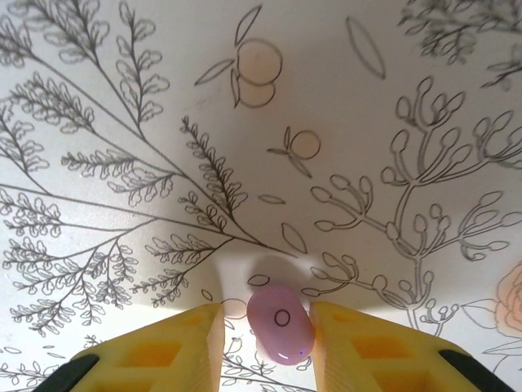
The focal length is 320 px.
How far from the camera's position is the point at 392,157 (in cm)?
7.4

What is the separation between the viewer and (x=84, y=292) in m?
0.09

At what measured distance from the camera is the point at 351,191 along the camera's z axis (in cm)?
7.8

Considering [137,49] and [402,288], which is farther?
[402,288]

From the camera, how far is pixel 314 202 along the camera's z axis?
80 millimetres

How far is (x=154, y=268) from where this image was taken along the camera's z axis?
0.09m

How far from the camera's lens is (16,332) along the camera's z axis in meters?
0.10

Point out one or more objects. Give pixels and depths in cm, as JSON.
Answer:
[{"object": "magenta-pink earbud", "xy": [279, 323], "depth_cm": 8.9}]

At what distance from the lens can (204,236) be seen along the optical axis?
0.277 ft

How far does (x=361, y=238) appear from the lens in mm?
85

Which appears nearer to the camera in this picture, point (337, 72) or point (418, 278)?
point (337, 72)

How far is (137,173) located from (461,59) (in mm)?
75

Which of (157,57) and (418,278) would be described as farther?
(418,278)

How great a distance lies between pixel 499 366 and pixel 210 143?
12.1 cm

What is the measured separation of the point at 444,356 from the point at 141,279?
77mm

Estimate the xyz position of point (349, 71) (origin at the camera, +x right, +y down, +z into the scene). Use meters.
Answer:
(0.018, -0.026, 0.066)

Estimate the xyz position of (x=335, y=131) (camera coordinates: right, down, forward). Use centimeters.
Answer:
(1.6, -1.4, 7.1)

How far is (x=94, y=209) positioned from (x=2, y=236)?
0.095ft
